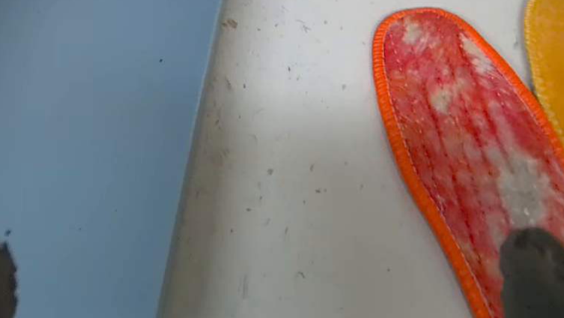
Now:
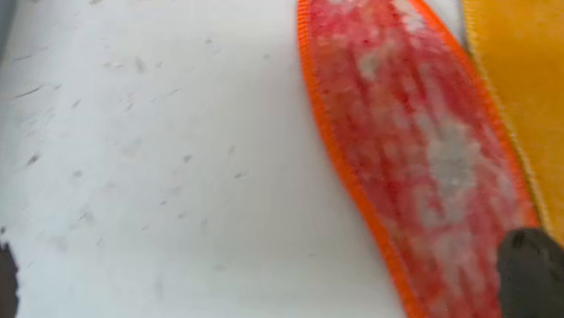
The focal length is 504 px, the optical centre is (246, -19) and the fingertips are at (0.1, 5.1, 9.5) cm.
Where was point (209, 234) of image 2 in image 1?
[292, 243]
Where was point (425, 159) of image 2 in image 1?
[497, 189]
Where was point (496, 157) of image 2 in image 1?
out of view
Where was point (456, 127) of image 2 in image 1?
[526, 162]
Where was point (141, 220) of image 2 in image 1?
[228, 223]
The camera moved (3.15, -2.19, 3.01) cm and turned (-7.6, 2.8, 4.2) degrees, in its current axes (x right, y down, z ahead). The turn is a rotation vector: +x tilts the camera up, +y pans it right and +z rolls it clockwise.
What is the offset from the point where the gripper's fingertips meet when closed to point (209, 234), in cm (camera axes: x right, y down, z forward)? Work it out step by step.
Same point in image 1: (292, 243)
Lens distortion: small
Without the rotation = (292, 243) rotated by (7.6, -2.8, -4.2) degrees = (281, 159)
Parallax in y = 159 − 234 = -75 px
Pixels from centre = 159 − (-19) = 178 px
Depth = (focal length × move down − pixels from centre × move ahead) / parallax = (504 × (-2.19) − 178 × 3.01) / (-75) = (-1103.76 − 535.78) / (-75) = -1639.54 / (-75) = 21.9 cm
Right of the camera ≈ -1.6 cm
Down from the camera ≈ 10.3 cm
From the fingertips = (right, down, depth) − fingertips = (-1.6, 10.3, 21.9) − (0.1, 5.1, 9.5) = (-1.7, 5.2, 12.4) cm
If I closed now, would that point be between the fingertips? no
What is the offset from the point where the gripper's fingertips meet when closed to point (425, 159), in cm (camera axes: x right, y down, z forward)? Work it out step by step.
Same point in image 1: (497, 189)
Lens distortion: small
Without the rotation = (497, 189) rotated by (7.6, -2.8, -4.2) degrees = (469, 94)
Parallax in y = 94 − 159 = -65 px
Pixels from centre = 94 − (-19) = 113 px
Depth = (focal length × move down − pixels from centre × move ahead) / parallax = (504 × (-2.19) − 113 × 3.01) / (-65) = (-1103.76 − 340.13) / (-65) = -1443.89 / (-65) = 22.2 cm
Right of the camera ≈ 7.9 cm
Down from the camera ≈ 7.3 cm
From the fingertips = (right, down, depth) − fingertips = (7.9, 7.3, 22.2) − (0.1, 5.1, 9.5) = (7.8, 2.2, 12.7) cm
If I closed now, would that point be between the fingertips? no
